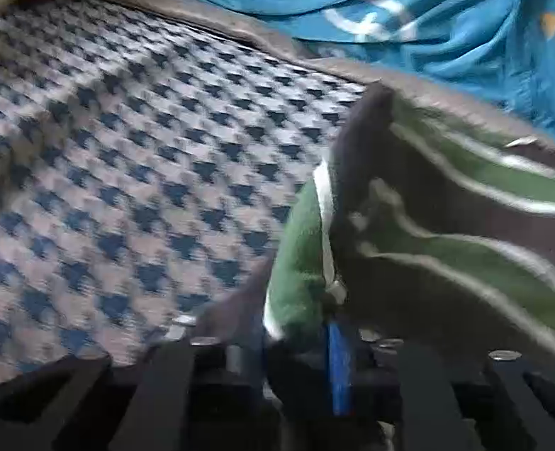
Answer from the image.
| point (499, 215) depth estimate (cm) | 22.9 |
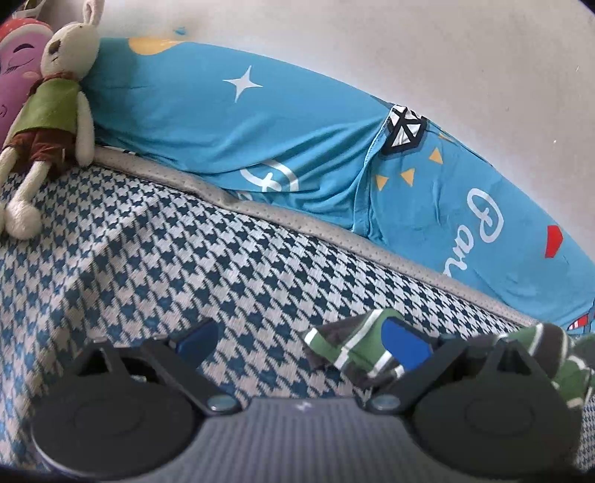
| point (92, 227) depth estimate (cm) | 21.4 |
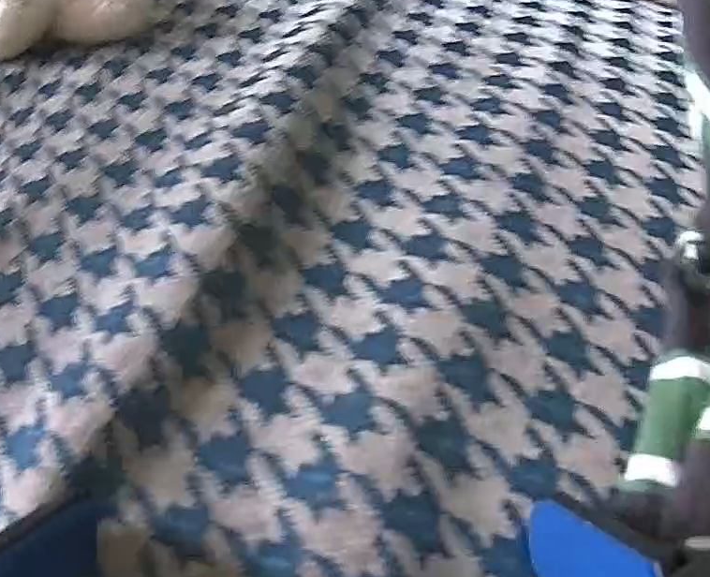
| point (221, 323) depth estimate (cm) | 18.0 |
